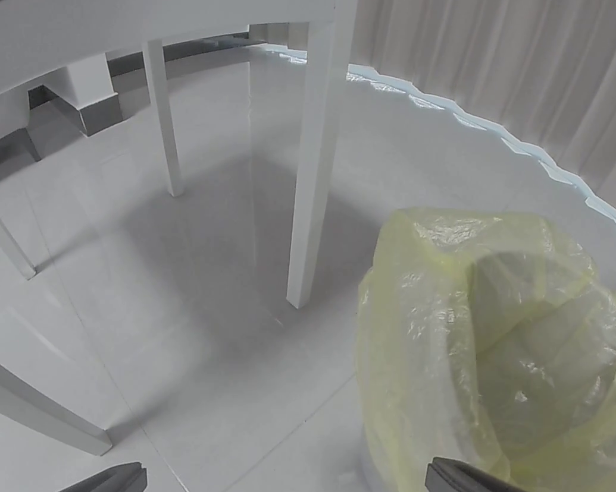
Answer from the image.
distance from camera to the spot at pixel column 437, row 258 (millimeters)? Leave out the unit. 187
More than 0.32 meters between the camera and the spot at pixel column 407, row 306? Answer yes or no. No.
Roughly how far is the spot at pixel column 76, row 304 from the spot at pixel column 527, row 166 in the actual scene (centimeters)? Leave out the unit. 137.6
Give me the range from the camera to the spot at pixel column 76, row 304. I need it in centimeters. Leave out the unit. 40.6
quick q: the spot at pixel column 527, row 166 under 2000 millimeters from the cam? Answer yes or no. Yes.
